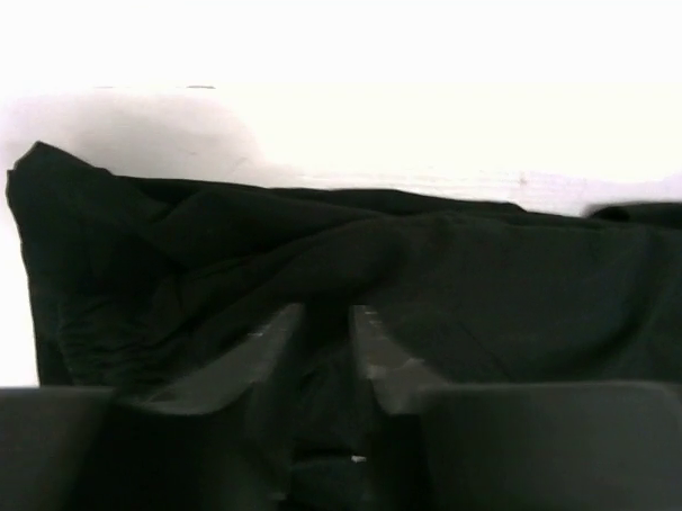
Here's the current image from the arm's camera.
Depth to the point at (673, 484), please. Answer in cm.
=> 2.9cm
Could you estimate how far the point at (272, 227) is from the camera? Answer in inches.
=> 7.1in
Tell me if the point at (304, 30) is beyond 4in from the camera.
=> yes
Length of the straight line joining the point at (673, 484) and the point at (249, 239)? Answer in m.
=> 0.166m
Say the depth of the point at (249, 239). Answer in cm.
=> 18.2cm
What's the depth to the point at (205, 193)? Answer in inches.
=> 6.8in
